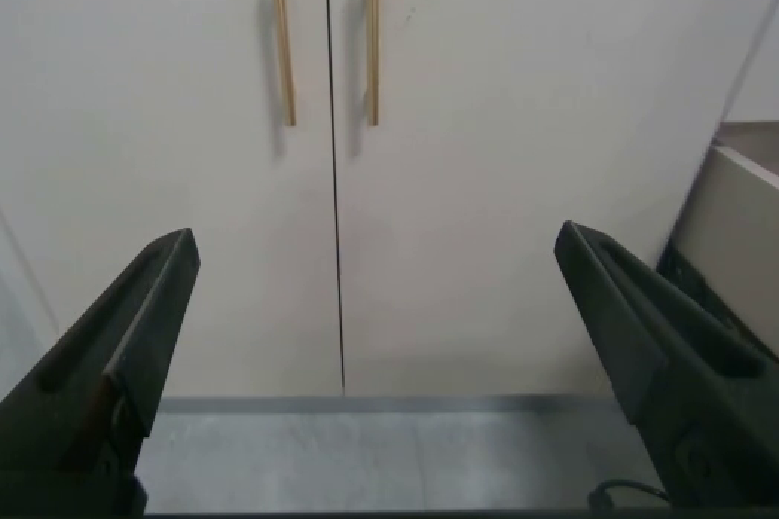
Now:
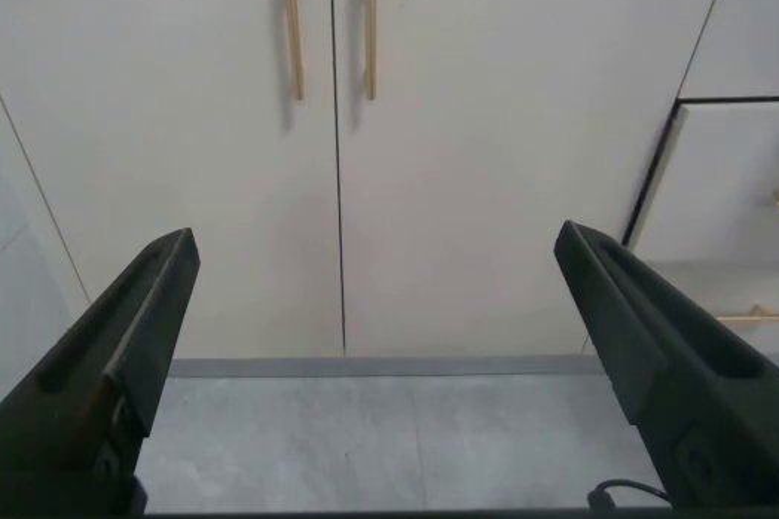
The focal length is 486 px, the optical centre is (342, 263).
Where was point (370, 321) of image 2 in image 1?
[372, 359]
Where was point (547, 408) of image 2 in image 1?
[563, 449]
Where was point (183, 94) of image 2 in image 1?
[159, 118]
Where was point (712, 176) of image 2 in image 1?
hidden
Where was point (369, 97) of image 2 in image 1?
[371, 123]
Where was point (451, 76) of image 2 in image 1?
[464, 99]
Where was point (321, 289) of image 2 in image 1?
[318, 326]
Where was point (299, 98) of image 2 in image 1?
[291, 124]
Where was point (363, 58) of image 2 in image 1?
[364, 79]
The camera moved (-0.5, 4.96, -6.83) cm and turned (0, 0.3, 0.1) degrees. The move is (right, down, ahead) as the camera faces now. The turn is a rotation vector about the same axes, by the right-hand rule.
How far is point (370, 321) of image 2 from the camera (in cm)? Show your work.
Same point in image 1: (372, 359)
Lens distortion: small
Without the rotation = (372, 359) rotated by (0, -0.3, -0.1) degrees = (370, 359)
Shift in y = 359 - 321 = 38 px
Pixels from centre = 359 - 263 = 96 px
Depth = (focal length * move down - pixels from centre * move ahead) / shift = (486 * 4.96 - 96 * (-6.83)) / 38 = (2410.56 - (-655.68)) / 38 = 3066.24 / 38 = 80.7 cm
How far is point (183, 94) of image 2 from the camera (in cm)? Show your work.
Same point in image 1: (159, 118)
Lens distortion: small
Without the rotation = (159, 118) rotated by (0, -0.3, -0.1) degrees = (156, 118)
Shift in x = 156 - 183 = -27 px
Pixels from centre = 156 - 342 = -186 px
Depth = (focal length * move right - pixels from centre * move ahead) / shift = (486 * (-0.5) - (-186) * (-6.83)) / (-27) = (-243 - 1270.38) / (-27) = -1513.38 / (-27) = 56.1 cm
